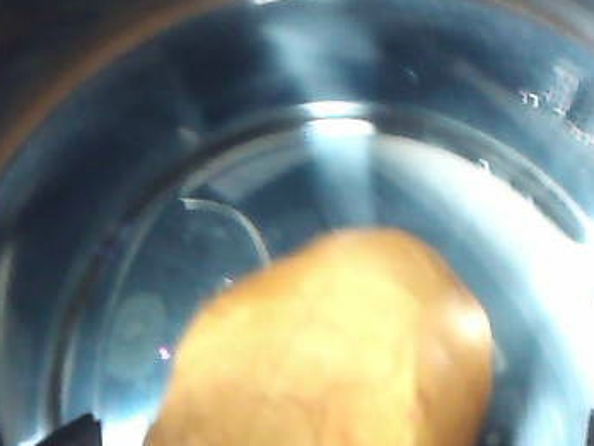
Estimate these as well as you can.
Q1. Report the depth value at the spot at pixel (82,24). Give it in m.
A1. 0.160

Q2. how far the spot at pixel (355,347) from the spot at pixel (93,332)
Give it in m.
A2. 0.099

Q3. Range to the spot at pixel (231,424) (m)?
A3. 0.109

